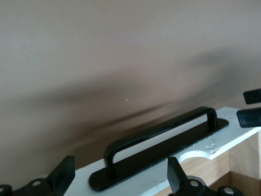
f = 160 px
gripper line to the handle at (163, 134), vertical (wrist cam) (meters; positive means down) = -0.007
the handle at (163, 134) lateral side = right
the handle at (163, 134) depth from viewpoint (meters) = 0.226
